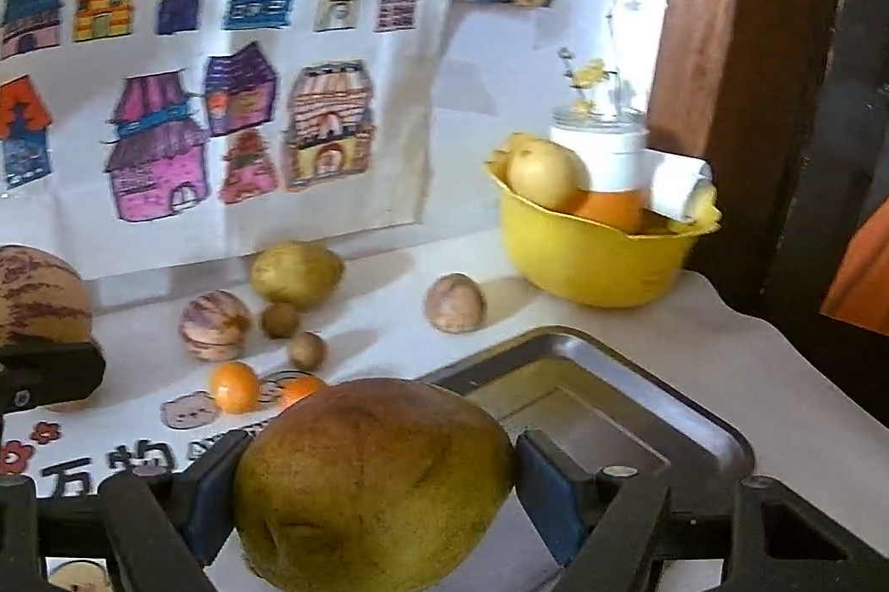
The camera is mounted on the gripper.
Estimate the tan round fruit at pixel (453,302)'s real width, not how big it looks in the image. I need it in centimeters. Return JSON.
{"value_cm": 4.9}

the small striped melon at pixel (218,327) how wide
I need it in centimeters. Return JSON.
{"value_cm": 4.9}

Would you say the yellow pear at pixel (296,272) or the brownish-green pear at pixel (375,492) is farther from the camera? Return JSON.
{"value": "yellow pear"}

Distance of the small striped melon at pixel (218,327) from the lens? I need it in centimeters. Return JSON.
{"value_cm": 42.2}

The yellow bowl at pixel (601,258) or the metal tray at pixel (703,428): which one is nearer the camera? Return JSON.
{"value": "metal tray"}

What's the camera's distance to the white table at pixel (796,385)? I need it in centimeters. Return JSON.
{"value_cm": 45.5}

